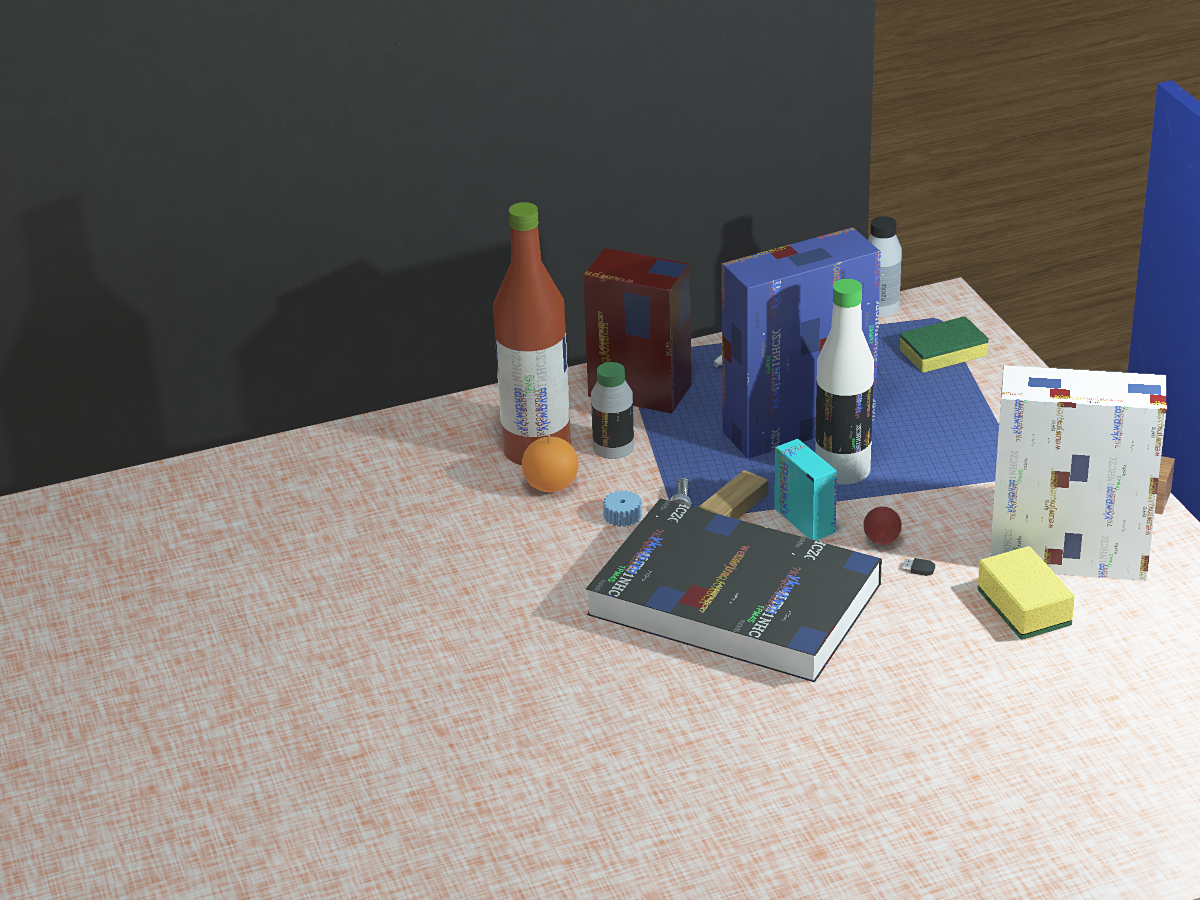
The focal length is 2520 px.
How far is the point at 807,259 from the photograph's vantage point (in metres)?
2.677

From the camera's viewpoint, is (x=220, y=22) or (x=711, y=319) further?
(x=711, y=319)

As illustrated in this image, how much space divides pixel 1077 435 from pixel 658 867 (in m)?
0.612

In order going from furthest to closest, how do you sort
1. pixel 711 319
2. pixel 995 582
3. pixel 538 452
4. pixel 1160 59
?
pixel 1160 59
pixel 711 319
pixel 538 452
pixel 995 582

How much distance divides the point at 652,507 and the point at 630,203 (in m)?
0.657

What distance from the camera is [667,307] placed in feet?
9.040

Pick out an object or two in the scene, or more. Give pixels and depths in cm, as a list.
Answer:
- box (805, 490): 260.6 cm
- plug (919, 566): 257.8 cm

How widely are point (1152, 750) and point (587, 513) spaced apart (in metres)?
0.662

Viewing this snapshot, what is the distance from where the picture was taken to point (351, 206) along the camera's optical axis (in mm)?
3034

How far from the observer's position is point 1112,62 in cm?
534.4

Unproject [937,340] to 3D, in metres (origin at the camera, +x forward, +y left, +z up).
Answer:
(2.897, -0.388, 0.126)

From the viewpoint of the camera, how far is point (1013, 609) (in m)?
2.485

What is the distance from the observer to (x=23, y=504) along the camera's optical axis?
2732 mm

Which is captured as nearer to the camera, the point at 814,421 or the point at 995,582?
the point at 995,582

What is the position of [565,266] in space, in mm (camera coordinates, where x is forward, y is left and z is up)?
(3190, 44, 233)

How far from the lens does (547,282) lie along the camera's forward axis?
2657 mm

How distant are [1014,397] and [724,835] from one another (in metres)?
0.530

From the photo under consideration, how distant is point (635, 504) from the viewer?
2663mm
